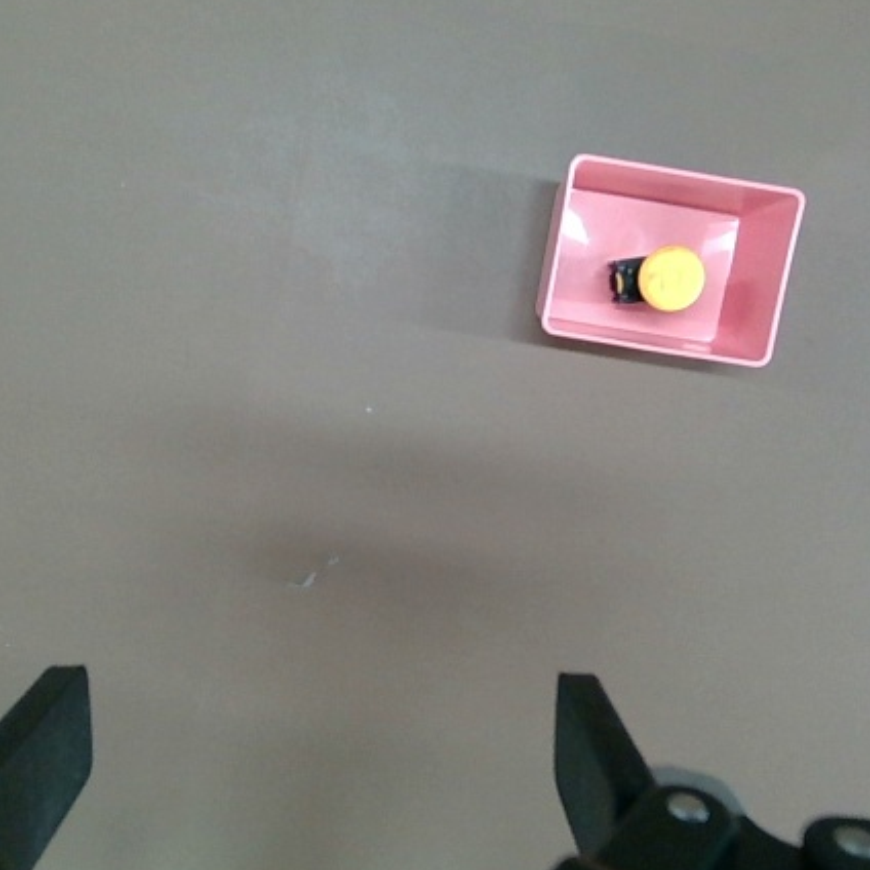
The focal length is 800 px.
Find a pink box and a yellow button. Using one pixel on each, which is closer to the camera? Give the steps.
Pink box: pixel (620, 210), depth ≈ 54.7 cm
Yellow button: pixel (671, 275), depth ≈ 46.7 cm
Comparison: 46.7 < 54.7
Closer to the camera: yellow button
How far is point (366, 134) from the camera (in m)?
0.540
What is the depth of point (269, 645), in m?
0.594
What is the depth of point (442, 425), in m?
0.569
